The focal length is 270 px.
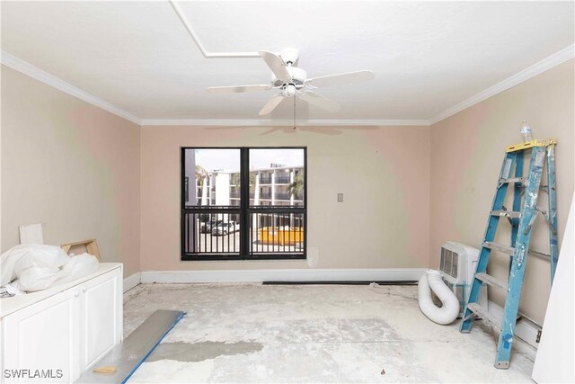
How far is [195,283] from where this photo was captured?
13.4ft

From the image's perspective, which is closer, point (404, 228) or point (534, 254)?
point (534, 254)

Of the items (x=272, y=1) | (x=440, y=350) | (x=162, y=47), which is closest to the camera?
(x=272, y=1)

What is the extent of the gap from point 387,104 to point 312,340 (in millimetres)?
2799

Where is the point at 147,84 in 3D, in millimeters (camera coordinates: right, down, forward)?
(-1396, -1077, 2703)

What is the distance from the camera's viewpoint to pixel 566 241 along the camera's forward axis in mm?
1931

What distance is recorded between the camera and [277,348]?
239cm

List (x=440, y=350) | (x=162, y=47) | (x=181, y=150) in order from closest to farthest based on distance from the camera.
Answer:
(x=162, y=47) < (x=440, y=350) < (x=181, y=150)

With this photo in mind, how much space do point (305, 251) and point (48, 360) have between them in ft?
10.0

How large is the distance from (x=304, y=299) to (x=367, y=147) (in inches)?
95.2

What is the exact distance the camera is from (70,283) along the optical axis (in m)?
1.95

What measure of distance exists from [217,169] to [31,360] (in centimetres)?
298

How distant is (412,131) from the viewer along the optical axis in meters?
4.17

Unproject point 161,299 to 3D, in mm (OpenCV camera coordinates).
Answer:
(-1619, 1383, 3471)

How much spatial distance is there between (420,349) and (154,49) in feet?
10.8

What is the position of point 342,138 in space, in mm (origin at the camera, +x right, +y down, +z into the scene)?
(851, -817, 4168)

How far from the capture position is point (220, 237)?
4.24 m

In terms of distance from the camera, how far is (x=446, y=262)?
3189 mm

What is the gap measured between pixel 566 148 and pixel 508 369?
177 cm

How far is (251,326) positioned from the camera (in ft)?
9.09

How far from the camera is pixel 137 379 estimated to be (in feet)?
6.57

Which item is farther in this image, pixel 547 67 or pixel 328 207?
pixel 328 207

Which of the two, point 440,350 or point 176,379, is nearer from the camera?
point 176,379
